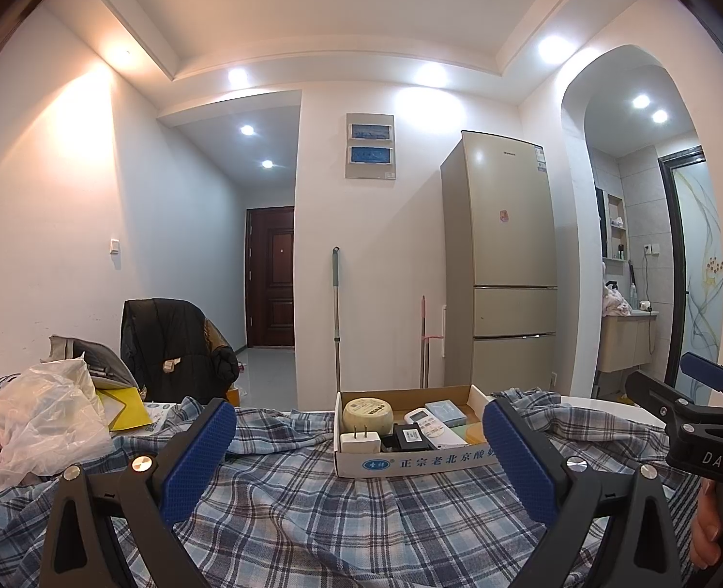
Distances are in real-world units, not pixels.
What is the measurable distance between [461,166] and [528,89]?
1171mm

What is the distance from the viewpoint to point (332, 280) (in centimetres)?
180.9

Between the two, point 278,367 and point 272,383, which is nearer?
point 272,383

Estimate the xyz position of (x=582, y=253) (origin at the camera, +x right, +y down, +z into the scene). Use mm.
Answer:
(1347, -274, 1436)

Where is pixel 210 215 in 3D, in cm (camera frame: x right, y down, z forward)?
(-178.1, -95.5, 311.8)

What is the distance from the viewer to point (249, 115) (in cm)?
215.0

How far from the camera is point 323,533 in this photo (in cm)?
20.6

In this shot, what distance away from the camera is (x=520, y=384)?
1372mm

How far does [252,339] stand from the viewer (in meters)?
4.357

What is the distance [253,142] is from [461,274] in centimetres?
252.8

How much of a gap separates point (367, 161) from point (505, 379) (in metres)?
1.547

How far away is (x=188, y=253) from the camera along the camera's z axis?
2.646m

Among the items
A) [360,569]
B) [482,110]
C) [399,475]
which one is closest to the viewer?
[360,569]

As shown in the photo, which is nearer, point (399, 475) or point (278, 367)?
point (399, 475)

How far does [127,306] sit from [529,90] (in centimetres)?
297.6

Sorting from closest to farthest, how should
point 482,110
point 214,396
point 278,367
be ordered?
1. point 214,396
2. point 482,110
3. point 278,367

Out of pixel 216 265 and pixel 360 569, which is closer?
pixel 360 569

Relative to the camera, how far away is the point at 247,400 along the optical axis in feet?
7.490

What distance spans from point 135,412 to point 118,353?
1763mm

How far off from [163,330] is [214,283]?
2.198 meters

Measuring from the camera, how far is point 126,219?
1594mm

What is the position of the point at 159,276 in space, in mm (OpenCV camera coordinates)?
(-1709, -178, 2108)

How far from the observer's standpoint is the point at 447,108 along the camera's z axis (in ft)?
5.986
